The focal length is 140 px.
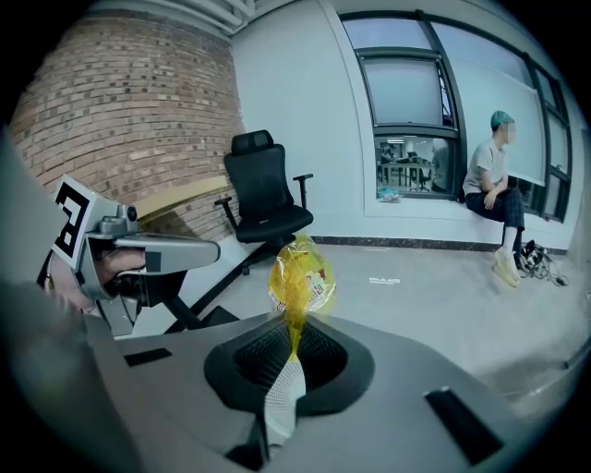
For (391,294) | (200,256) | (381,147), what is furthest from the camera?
(381,147)

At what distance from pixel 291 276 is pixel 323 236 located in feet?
4.30

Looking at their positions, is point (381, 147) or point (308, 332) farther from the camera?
point (381, 147)

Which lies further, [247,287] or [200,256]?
[247,287]

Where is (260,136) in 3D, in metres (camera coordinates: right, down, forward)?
(-0.295, -0.893, 1.003)

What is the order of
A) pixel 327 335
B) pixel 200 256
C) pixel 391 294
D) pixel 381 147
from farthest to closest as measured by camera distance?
pixel 381 147
pixel 391 294
pixel 200 256
pixel 327 335

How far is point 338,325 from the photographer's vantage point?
8.2 cm

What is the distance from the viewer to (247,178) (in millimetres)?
1081

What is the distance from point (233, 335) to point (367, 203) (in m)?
1.25

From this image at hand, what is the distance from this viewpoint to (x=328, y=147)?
994 mm

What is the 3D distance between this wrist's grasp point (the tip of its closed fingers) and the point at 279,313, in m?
0.009

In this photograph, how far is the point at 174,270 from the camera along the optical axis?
10.5 centimetres

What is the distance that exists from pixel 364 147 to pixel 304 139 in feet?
1.63

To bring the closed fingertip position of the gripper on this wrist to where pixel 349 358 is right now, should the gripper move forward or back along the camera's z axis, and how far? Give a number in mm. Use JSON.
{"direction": "back", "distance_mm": 58}

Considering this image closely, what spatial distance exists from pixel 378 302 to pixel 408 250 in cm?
67.3

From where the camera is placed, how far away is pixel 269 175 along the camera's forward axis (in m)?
1.11

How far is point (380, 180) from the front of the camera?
124.3cm

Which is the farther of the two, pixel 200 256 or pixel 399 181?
pixel 399 181

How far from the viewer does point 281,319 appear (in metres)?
0.10

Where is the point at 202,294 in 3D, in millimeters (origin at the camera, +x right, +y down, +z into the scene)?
(-668, 381, 860)

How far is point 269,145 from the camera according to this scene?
1052 mm

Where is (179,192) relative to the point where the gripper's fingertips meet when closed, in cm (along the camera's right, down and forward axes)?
(-27.3, -17.1, 16.3)

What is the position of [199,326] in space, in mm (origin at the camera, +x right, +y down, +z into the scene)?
(-488, 432, 556)

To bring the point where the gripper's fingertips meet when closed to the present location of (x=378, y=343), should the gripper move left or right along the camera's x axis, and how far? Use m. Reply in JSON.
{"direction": "right", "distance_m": 0.051}

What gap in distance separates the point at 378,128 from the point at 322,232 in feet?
3.71

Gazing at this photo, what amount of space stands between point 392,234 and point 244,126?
1.78 m

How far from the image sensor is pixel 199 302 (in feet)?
2.73
